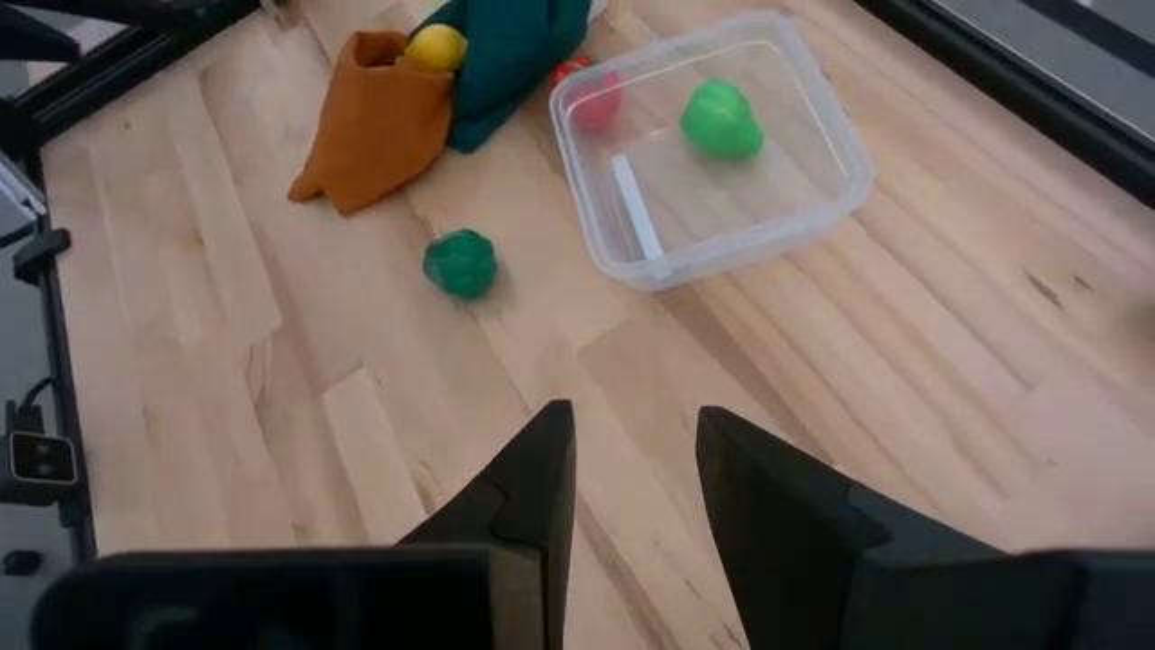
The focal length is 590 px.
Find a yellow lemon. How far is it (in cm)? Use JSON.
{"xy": [435, 47], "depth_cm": 51.2}
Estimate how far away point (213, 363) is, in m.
0.482
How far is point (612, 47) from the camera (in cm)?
51.5
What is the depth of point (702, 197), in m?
0.435
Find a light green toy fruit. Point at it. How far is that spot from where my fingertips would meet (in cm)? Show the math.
Where the fingertips would meet: pixel (633, 432), depth ~ 10.9 cm
Light green toy fruit: pixel (719, 125), depth ~ 40.4 cm
Forward = object depth - fingertip depth = 40.4 - 10.9 = 29.5 cm
Right of the fingertips ~ 8.8 cm
Down from the fingertips ~ -16.1 cm
Total distance = sqrt(forward**2 + right**2 + down**2) = sqrt(29.5**2 + 8.8**2 + (-16.1)**2) = 34.7 cm
